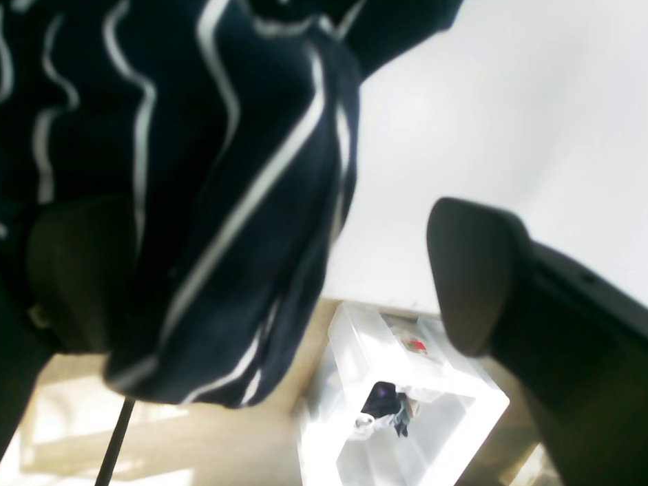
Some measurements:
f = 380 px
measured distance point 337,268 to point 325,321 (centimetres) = 93.4
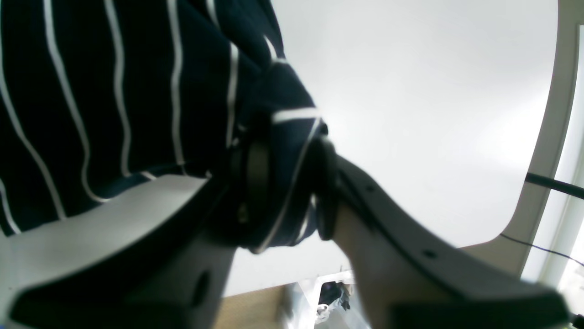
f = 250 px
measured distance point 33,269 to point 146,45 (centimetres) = 16.4
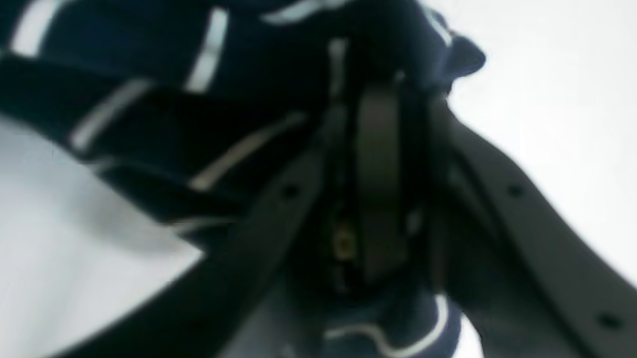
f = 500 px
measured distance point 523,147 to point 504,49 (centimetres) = 7.1
